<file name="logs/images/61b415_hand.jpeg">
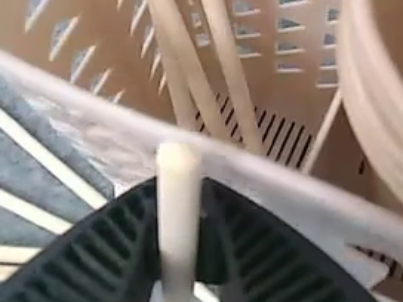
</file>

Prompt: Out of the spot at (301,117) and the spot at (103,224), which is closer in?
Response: The spot at (103,224).

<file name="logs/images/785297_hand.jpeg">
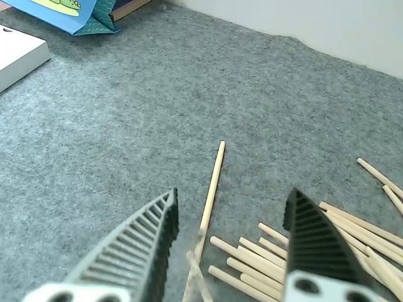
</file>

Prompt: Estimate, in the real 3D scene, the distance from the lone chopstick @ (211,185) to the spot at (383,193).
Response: Roughly 6.3 inches.

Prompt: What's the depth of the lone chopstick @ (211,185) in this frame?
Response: Roughly 9.5 inches.

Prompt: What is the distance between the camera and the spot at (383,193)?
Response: Roughly 10.3 inches.

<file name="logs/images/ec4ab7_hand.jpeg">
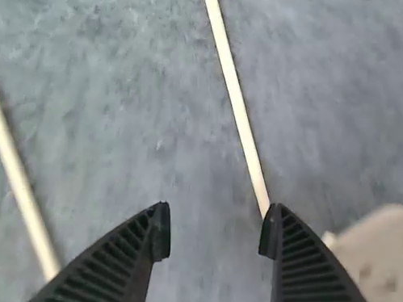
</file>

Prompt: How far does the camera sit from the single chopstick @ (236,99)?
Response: Roughly 6.9 inches.

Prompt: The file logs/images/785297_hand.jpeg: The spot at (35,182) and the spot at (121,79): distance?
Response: Roughly 5.9 inches.

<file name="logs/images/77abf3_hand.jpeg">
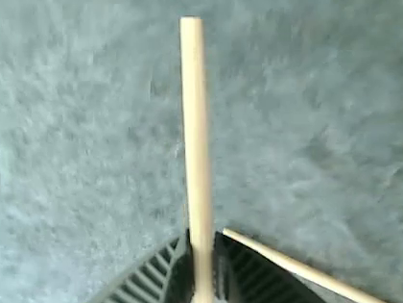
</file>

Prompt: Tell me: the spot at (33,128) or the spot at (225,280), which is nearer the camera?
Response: The spot at (225,280).

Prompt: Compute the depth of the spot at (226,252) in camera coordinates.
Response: Roughly 4.8 inches.

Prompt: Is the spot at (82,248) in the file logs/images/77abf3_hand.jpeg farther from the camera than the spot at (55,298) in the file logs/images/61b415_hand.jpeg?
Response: Yep.

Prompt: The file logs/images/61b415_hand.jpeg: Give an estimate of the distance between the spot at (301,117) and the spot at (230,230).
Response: Roughly 5.5 inches.

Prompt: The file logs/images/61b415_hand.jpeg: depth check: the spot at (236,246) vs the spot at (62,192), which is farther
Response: The spot at (62,192).

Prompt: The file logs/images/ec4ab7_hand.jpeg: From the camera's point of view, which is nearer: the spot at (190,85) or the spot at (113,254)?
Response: The spot at (113,254).

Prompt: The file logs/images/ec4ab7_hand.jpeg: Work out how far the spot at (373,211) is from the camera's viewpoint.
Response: Roughly 7.0 inches.

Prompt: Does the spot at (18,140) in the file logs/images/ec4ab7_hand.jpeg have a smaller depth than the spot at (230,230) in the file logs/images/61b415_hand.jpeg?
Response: Nope.

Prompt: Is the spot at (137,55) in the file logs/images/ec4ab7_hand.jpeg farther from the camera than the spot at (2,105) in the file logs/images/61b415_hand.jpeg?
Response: Nope.

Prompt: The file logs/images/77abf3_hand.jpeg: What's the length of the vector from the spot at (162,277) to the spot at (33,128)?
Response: Roughly 4.9 inches.

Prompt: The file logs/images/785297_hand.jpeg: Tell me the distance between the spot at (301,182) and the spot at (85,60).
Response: Roughly 11.1 inches.

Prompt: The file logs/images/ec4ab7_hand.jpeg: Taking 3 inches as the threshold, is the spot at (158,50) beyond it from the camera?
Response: Yep.

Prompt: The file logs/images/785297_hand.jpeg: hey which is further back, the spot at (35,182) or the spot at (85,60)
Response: The spot at (85,60).

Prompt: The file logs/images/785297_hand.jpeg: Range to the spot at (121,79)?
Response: Roughly 12.9 inches.

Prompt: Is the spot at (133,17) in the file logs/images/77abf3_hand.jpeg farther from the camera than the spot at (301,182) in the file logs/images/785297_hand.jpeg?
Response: Nope.

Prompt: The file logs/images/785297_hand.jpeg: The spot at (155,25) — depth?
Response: Roughly 16.3 inches.

